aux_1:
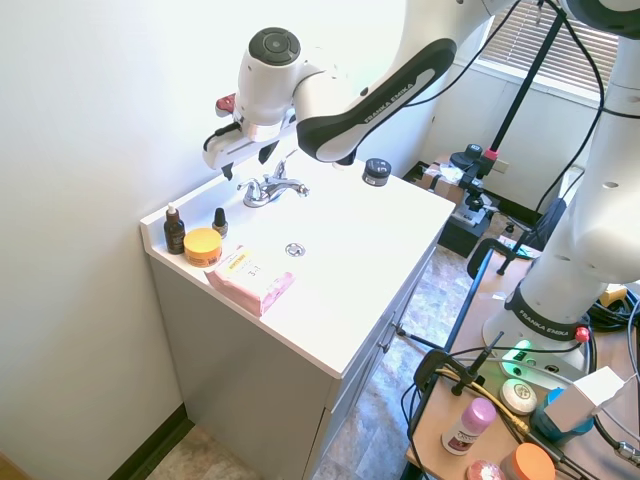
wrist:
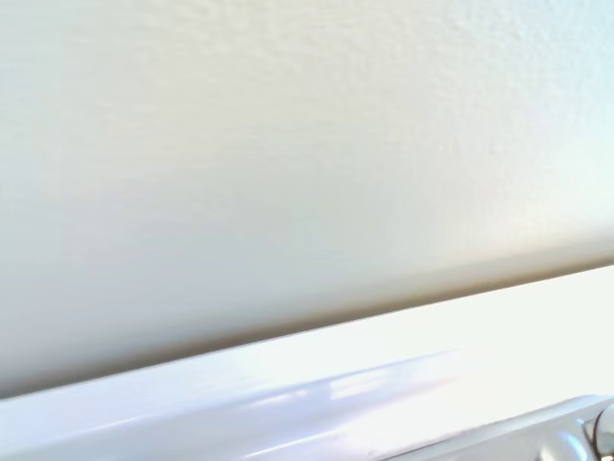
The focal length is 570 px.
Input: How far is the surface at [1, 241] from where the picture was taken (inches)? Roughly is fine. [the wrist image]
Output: 6 in or so.
